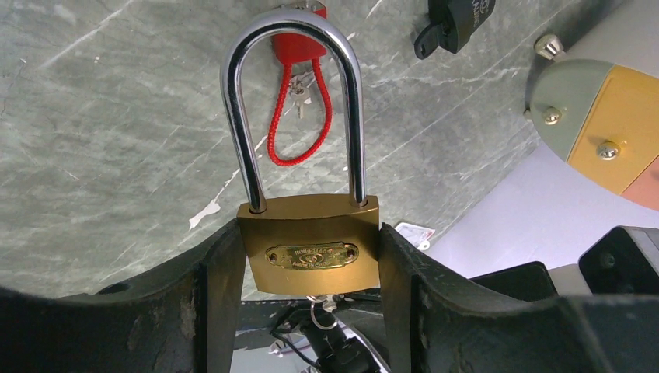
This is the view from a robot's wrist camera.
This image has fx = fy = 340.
<question>Answer this for the image: pixel (429, 115) closer to the camera than pixel (331, 249)? Return a boolean.</question>
<answer>false</answer>
<question>Is pixel (71, 73) in excess of 9.4 cm from the lens? Return a boolean.</question>
<answer>true</answer>
<question>Identify whichever of pixel (74, 183) and pixel (258, 121) lies farther from the camera.</question>
<answer>pixel (258, 121)</answer>
<question>From the camera's viewpoint, is pixel (379, 238) closer in than pixel (165, 226)? Return a boolean.</question>
<answer>true</answer>
